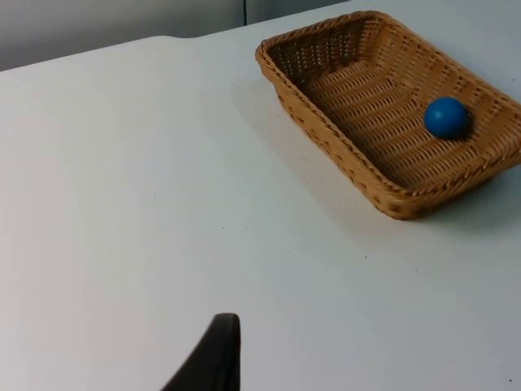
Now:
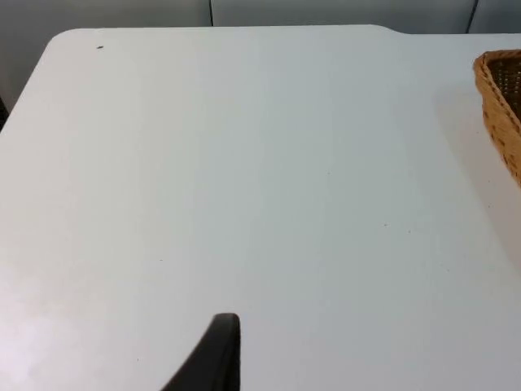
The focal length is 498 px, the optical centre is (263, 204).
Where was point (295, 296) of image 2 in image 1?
[154, 333]
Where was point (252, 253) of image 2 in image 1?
[95, 306]
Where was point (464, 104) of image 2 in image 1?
[260, 93]
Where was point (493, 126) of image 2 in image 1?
[290, 107]
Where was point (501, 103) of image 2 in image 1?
[288, 86]
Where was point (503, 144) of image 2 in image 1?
[302, 121]
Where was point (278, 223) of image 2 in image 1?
[114, 265]
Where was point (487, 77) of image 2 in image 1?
[270, 65]
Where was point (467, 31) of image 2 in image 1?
[245, 23]
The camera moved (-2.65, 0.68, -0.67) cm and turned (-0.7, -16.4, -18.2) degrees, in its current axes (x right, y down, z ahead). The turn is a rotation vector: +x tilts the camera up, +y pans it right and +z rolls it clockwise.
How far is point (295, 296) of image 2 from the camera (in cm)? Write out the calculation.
In image 1: (154, 333)
Lens distortion: small
Without the rotation = (154, 333) rotated by (0.7, 16.4, 18.2) degrees = (263, 306)
Disparity in x = 263 − 295 = -32 px
Pixels from centre = 263 − 263 = 0 px
Depth = (focal length × move right − pixels from centre × move ahead) / disparity = (498 × (-2.65) − 0 × (-0.67)) / (-32) = (-1319.7 − 0) / (-32) = -1319.7 / (-32) = 41.2 cm
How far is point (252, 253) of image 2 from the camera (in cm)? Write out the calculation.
In image 1: (95, 306)
Lens distortion: small
Without the rotation = (95, 306) rotated by (0.7, 16.4, 18.2) degrees = (221, 262)
Disparity in x = 221 − 252 = -31 px
Pixels from centre = 221 − 263 = -42 px
Depth = (focal length × move right − pixels from centre × move ahead) / disparity = (498 × (-2.65) − (-42) × (-0.67)) / (-31) = (-1319.7 − 28.14) / (-31) = -1347.84 / (-31) = 43.5 cm
